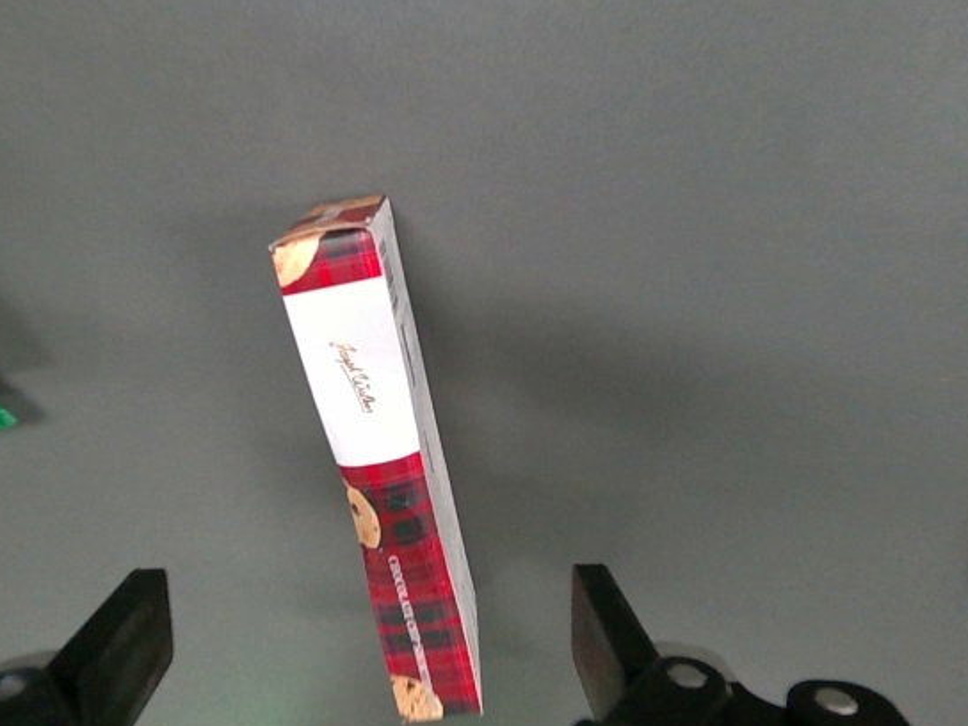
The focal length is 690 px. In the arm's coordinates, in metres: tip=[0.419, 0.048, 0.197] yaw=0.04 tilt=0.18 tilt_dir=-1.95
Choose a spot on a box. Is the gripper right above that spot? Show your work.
Box: pixel (376, 445)
Going straight down, the gripper lands at: (403, 390)
Gap right in the picture ≈ -0.012 m
Gap up in the picture ≈ -0.025 m
Picture right, in the arm's axes = (cos(yaw), sin(yaw)) = (cos(0.04), sin(0.04)) = (0.999, 0.040)
Picture up, in the arm's axes = (-sin(yaw), cos(yaw)) = (-0.040, 0.999)
Move = gap right × picture right + gap up × picture up = -0.012 × (0.999, 0.040) + (-0.025) × (-0.040, 0.999) = (-0.011, -0.025) m
New position = tip + move = (0.419, 0.048) + (-0.011, -0.025) = (0.408, 0.023) m
Length of the move = √((-0.011)² + (-0.025)²) = 0.027 m
Lined up (within 0.02 m)? 0.027 ≥ 0.02, so no
